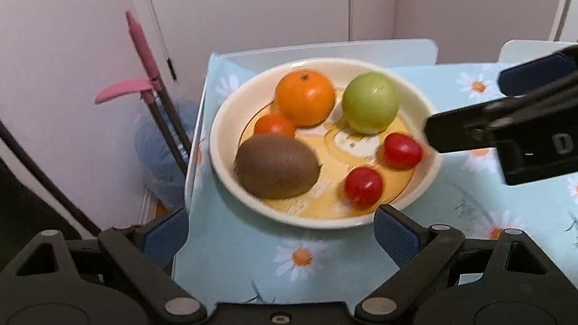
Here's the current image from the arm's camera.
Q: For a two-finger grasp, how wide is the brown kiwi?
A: 0.064 metres
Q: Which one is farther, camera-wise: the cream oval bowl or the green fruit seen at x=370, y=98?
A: the cream oval bowl
